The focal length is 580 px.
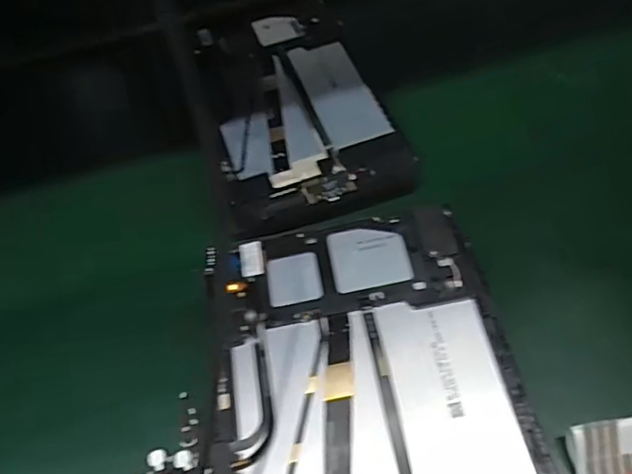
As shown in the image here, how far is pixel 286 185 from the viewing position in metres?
0.447

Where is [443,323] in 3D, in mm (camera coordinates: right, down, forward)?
(66, 45, 299)

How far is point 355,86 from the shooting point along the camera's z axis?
0.507 metres

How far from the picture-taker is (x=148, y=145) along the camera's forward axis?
76.6 cm

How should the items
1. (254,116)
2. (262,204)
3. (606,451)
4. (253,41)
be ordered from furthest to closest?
(253,41), (254,116), (262,204), (606,451)

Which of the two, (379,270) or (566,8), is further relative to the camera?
(566,8)

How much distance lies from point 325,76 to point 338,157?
3.85 inches

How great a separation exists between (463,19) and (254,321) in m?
0.516

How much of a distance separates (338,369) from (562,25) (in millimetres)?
509

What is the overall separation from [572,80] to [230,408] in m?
0.526

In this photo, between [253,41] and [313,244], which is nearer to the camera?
[313,244]

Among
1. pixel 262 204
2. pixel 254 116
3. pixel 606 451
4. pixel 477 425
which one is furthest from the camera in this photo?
pixel 254 116

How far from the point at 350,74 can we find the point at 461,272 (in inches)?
10.38

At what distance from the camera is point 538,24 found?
639 millimetres

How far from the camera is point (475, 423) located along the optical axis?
0.884 ft

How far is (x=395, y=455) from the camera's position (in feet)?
0.859

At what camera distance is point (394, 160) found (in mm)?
445

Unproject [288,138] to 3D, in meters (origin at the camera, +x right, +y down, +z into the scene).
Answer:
(-0.023, -0.081, 0.476)

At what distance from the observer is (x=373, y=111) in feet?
1.574

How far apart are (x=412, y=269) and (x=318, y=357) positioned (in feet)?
0.240

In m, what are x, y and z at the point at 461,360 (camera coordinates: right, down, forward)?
(0.073, 0.062, 0.287)

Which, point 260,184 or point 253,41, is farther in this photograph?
point 253,41

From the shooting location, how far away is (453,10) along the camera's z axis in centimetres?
67.9
